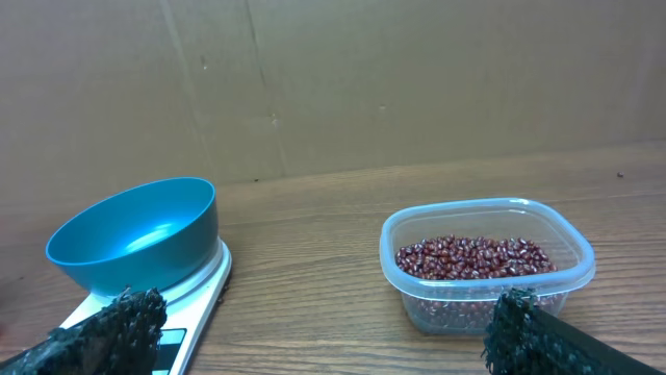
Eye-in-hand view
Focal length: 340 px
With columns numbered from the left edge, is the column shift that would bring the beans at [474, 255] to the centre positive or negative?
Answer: Negative.
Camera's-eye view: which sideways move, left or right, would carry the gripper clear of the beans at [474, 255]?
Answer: Left.
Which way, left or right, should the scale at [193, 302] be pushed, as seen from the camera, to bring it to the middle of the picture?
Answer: Right.
